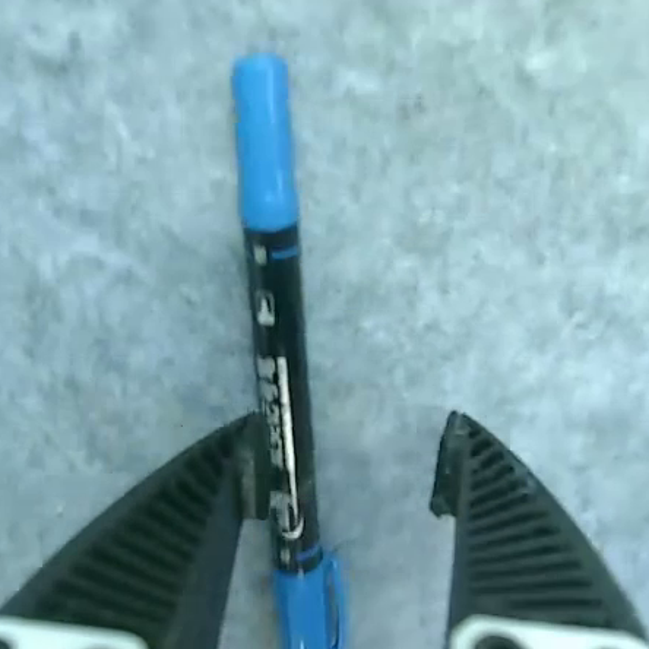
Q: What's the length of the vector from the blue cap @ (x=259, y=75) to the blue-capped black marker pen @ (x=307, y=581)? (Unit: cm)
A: 10
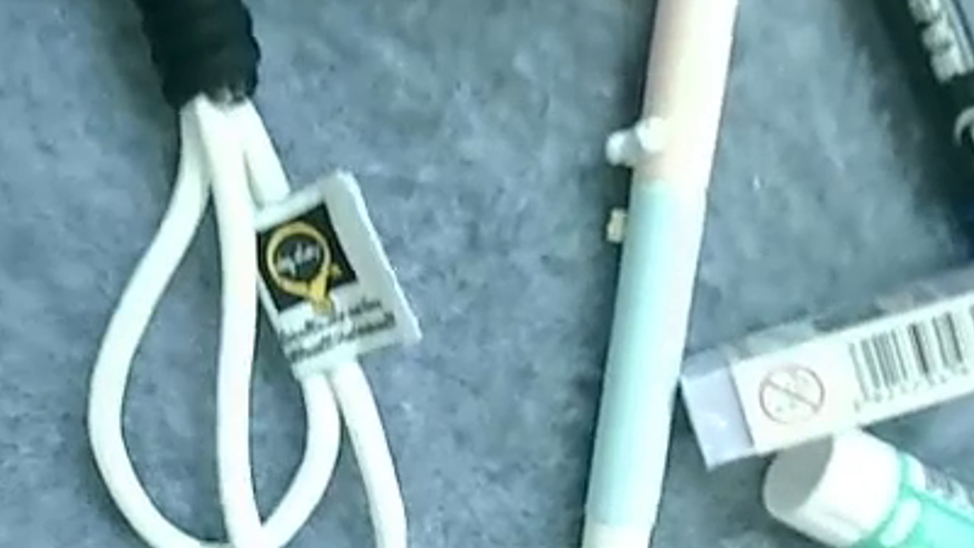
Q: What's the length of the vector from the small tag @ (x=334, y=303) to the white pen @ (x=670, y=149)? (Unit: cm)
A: 6
